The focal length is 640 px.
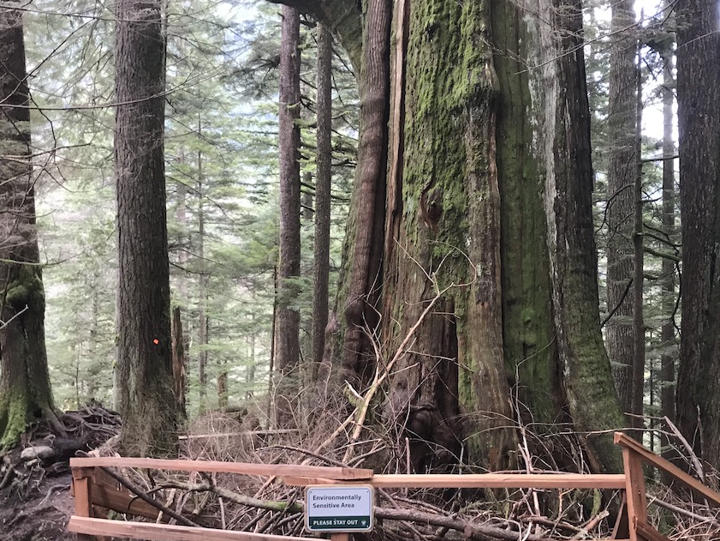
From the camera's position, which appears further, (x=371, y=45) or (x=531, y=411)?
(x=371, y=45)

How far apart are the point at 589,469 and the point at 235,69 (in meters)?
11.6

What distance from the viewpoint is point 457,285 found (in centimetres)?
563

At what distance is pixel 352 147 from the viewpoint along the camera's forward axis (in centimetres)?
1390

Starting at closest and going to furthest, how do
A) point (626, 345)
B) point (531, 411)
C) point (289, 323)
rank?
1. point (531, 411)
2. point (626, 345)
3. point (289, 323)

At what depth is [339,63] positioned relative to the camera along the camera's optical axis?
17516 mm

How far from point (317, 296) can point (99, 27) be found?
5249 millimetres

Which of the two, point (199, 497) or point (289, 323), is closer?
point (199, 497)

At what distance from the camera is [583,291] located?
218 inches

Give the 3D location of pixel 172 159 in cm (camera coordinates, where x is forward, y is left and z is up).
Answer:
(1528, 422, 252)

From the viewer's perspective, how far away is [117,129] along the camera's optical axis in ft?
27.7

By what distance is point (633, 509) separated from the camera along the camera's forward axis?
3.56 meters

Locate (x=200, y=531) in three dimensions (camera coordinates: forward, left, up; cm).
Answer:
(429, 103, -170)

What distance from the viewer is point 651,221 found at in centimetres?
1261

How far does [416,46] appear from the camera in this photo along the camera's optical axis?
20.8ft

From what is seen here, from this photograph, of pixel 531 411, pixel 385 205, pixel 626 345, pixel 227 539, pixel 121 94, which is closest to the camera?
pixel 227 539

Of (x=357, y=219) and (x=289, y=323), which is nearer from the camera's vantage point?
(x=357, y=219)

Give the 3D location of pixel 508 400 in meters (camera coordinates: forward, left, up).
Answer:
(5.27, -1.25, -1.09)

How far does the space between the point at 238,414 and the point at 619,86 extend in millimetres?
8005

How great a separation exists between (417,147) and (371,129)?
0.88 m

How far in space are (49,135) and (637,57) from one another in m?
9.44

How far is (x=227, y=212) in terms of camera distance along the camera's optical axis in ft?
65.1

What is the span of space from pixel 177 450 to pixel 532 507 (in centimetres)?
517
